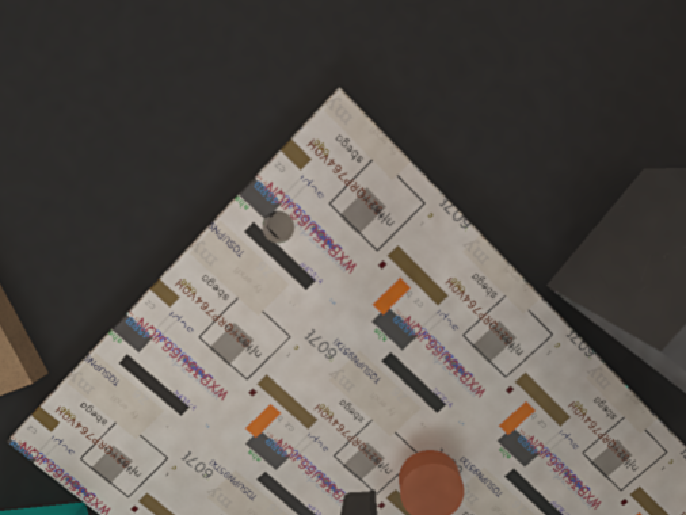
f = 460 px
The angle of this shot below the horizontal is 80 degrees.
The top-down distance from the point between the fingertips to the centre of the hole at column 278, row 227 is 8 cm.
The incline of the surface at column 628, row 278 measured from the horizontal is 90 degrees.
